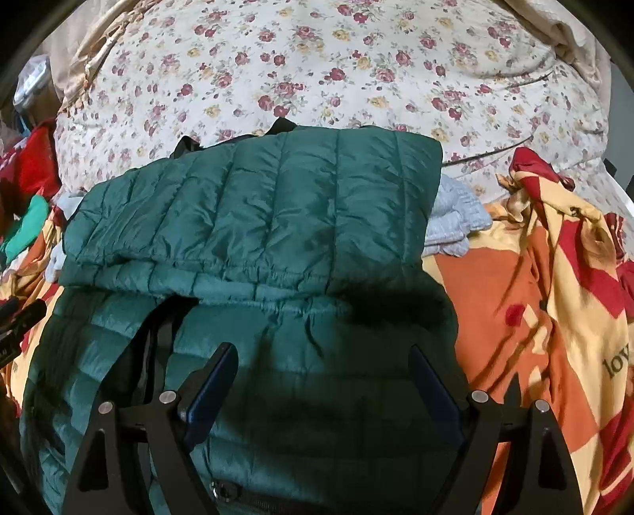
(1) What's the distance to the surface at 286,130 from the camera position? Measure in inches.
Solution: 10in or so.
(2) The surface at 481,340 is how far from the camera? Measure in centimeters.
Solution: That's 18cm.
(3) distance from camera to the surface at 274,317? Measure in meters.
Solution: The camera is 0.16m from the surface at 274,317.
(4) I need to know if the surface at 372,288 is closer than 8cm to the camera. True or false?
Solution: False.
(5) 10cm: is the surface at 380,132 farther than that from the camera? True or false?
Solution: True.
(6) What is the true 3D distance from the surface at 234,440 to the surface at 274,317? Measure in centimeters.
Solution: Around 9cm.
